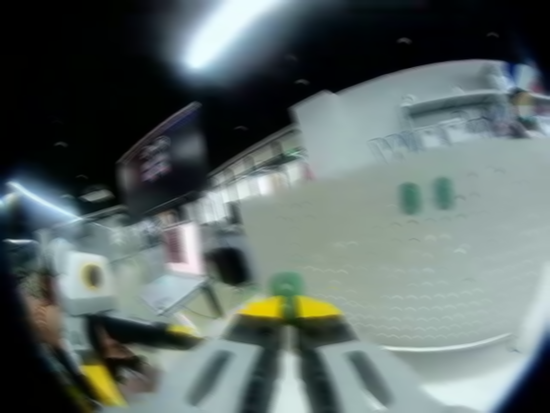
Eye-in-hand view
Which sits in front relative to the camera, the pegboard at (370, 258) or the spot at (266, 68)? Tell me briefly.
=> The pegboard at (370, 258), it seems.
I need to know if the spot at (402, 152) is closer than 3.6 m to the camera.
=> Yes
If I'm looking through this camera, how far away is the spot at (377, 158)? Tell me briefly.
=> Approximately 2.38 m.
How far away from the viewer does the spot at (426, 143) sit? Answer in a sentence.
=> That's 1.42 m.
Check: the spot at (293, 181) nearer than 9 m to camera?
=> Yes
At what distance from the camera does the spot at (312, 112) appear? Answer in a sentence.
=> The depth is 2.70 m.
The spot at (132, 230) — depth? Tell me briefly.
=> Approximately 4.73 m.
